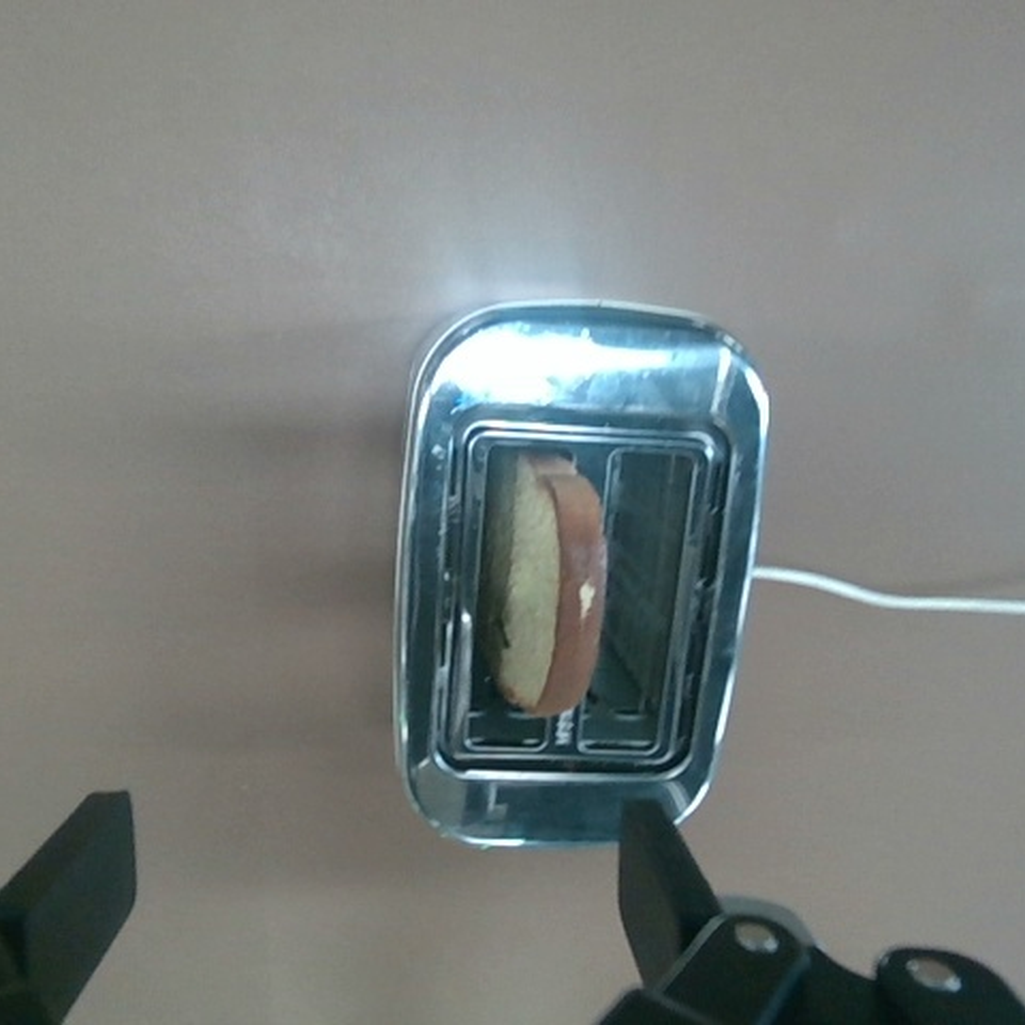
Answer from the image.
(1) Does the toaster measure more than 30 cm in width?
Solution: no
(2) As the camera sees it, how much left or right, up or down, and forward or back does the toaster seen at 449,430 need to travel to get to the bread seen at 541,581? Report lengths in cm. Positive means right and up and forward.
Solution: (3.7, -6.2, -1.1)
